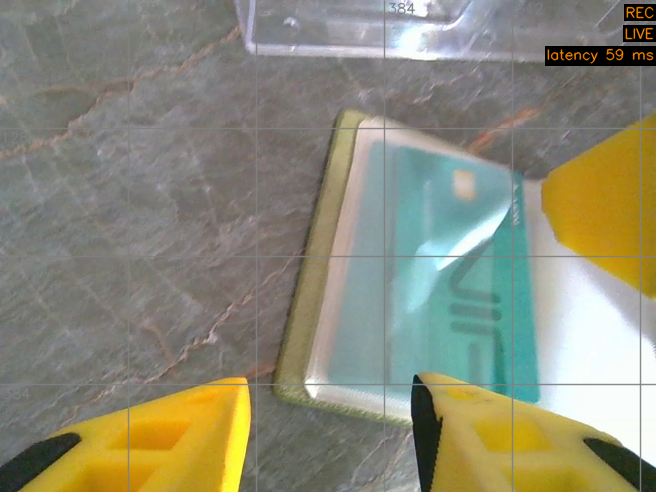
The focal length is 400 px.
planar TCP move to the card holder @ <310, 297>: 0.006 m left, then 0.001 m up.
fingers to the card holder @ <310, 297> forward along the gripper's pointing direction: 0.041 m.
